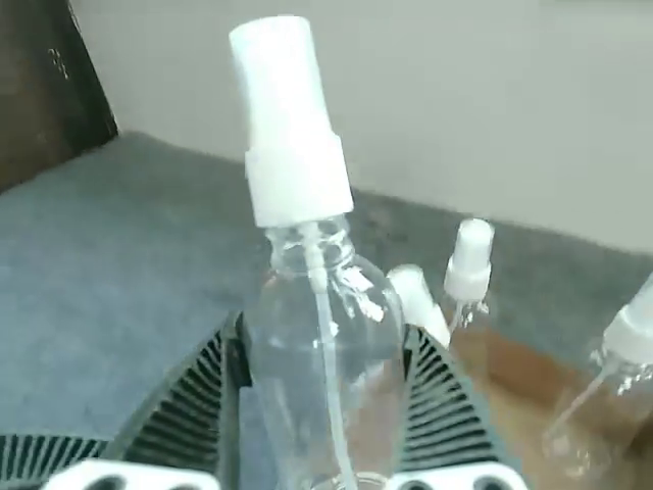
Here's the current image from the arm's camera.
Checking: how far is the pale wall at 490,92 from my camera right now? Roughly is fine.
~39 centimetres
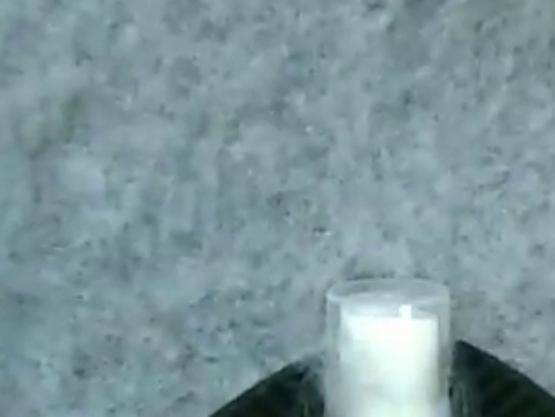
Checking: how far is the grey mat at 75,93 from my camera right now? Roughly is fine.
~13 centimetres
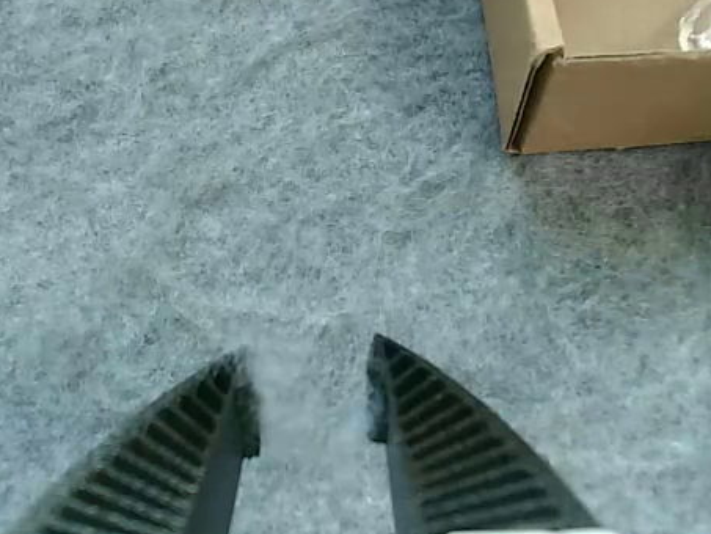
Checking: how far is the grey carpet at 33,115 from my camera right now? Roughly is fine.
~19 centimetres
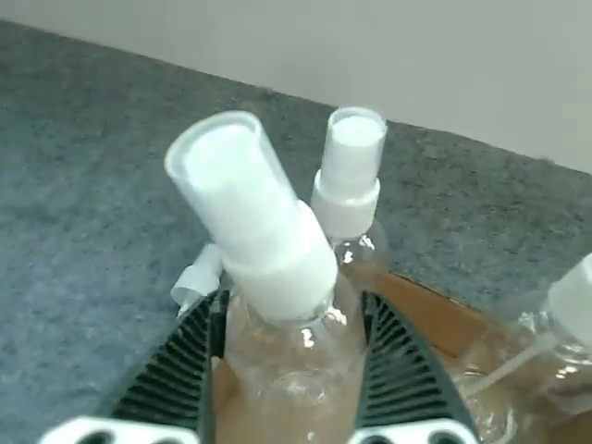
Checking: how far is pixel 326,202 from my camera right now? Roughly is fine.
~14 centimetres
